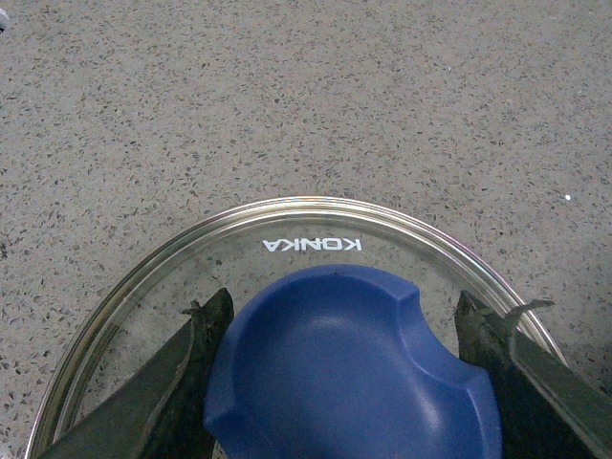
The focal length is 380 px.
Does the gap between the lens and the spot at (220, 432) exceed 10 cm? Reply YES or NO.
NO.
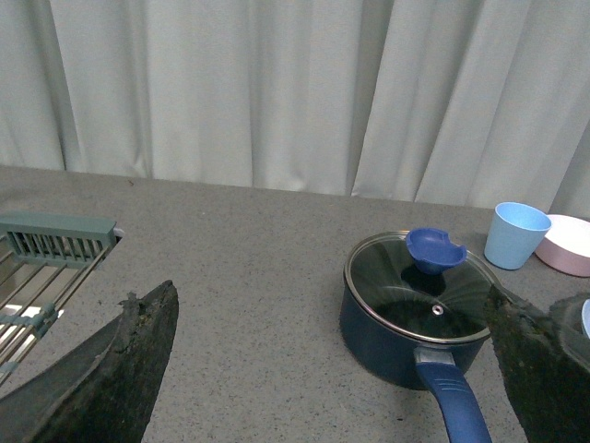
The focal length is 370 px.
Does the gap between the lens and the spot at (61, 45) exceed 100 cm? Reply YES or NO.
NO.
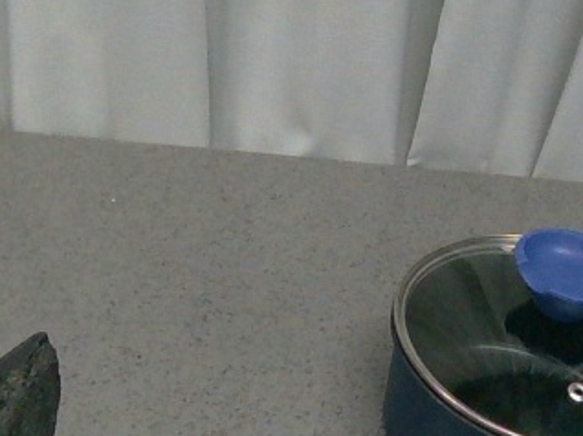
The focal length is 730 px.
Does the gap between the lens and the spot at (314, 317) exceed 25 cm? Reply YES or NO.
YES.
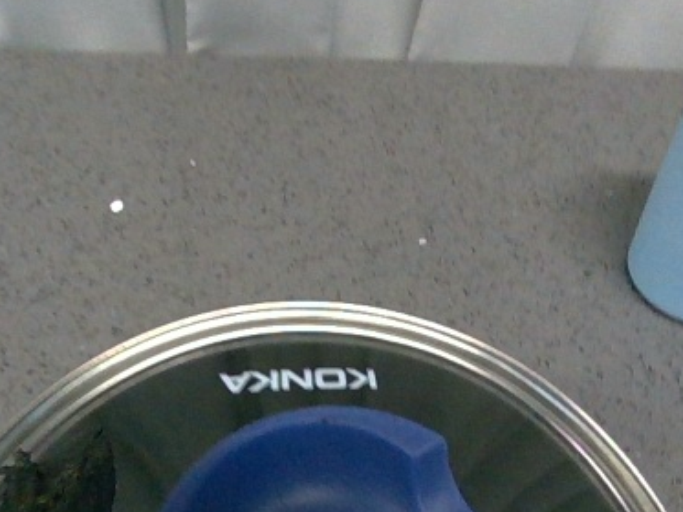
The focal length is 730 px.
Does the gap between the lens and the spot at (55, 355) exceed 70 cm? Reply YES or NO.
NO.
